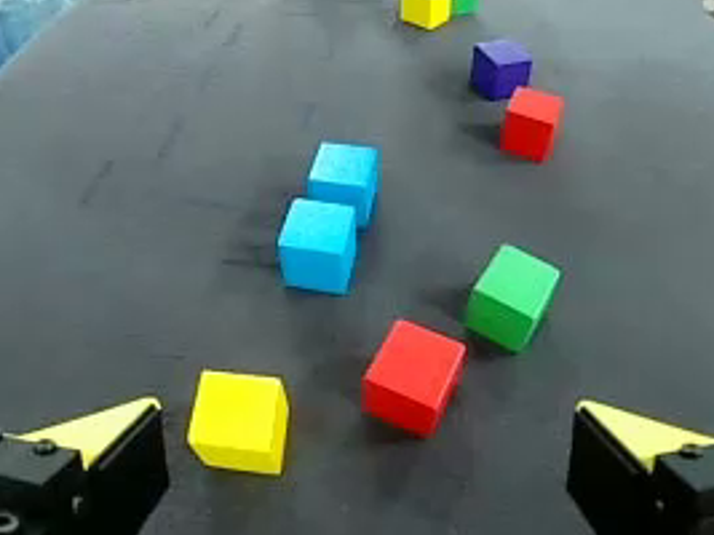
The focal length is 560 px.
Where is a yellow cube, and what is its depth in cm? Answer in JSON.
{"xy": [242, 407], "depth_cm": 19.2}
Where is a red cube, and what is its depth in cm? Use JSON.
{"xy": [413, 373], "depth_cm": 20.5}
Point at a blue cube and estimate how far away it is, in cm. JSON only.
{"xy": [319, 234], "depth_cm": 25.3}
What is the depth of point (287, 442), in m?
0.212
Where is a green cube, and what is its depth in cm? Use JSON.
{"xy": [514, 287], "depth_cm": 23.2}
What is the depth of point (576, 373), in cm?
23.2
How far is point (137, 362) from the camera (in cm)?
23.4
